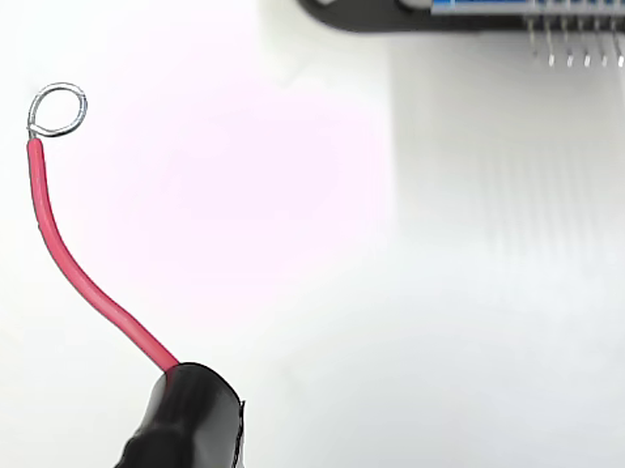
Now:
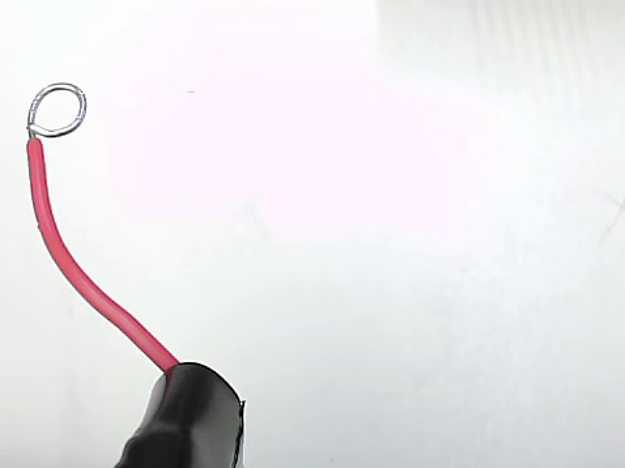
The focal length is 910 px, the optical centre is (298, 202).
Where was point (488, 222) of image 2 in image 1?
[493, 389]
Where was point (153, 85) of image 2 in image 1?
[191, 271]
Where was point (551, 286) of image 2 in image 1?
[549, 443]
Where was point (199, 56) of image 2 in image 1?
[231, 242]
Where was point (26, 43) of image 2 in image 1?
[74, 229]
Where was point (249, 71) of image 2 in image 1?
[277, 255]
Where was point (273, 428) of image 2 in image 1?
out of view
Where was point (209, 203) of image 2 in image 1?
[246, 382]
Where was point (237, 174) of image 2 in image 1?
[269, 355]
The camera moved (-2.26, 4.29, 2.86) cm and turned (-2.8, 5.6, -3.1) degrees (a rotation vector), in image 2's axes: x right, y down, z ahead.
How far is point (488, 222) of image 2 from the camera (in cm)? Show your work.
Same point in image 1: (493, 389)
Lens distortion: too large to triangulate
Estimated depth ≈ 25.6 cm
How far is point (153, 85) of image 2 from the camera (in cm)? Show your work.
Same point in image 1: (191, 271)
Lens distortion: small
Without the rotation = (191, 271) rotated by (2.8, -5.6, 3.1) degrees = (97, 219)
Shift in y = 219 − 85 = 134 px
Pixels from centre = 219 − 202 = 17 px
Depth = (focal length × move down − pixels from centre × move ahead) / shift = (910 × 4.29 − 17 × 2.86) / 134 = (3903.9 − 48.62) / 134 = 3855.28 / 134 = 28.8 cm
